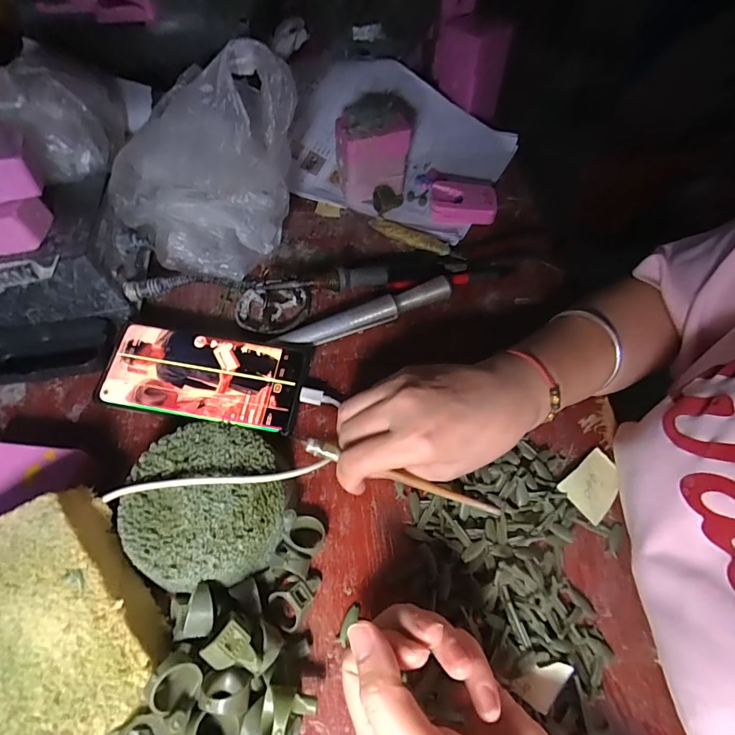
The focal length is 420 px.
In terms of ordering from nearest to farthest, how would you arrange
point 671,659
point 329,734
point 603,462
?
point 671,659 → point 329,734 → point 603,462

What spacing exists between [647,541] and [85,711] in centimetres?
31.2

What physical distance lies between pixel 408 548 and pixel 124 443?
0.770ft

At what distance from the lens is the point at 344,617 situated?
26.9 centimetres

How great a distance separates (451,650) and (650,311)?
28.7 centimetres

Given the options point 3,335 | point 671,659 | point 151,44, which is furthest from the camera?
point 151,44

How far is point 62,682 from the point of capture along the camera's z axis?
21.8 centimetres

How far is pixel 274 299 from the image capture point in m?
0.413

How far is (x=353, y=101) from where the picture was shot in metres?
0.538

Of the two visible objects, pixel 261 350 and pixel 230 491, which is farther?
pixel 261 350

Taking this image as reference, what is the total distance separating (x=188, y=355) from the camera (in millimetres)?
353

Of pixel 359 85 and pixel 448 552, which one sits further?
pixel 359 85

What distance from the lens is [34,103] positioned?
356 millimetres

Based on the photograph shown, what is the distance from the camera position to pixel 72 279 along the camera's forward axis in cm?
33.9

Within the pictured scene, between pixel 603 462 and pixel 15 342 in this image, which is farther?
pixel 15 342

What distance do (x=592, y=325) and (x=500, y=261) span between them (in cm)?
14.7

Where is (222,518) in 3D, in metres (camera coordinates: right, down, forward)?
(-0.089, 0.093, 0.263)

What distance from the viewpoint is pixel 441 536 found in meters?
0.286

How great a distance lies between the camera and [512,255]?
450mm

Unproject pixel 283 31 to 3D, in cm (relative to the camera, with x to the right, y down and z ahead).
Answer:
(-10.7, -43.0, 54.2)

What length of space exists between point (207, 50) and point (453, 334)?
0.411 m

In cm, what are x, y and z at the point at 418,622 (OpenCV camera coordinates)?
(2.5, 12.5, 20.8)

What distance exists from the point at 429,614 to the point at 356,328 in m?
0.239
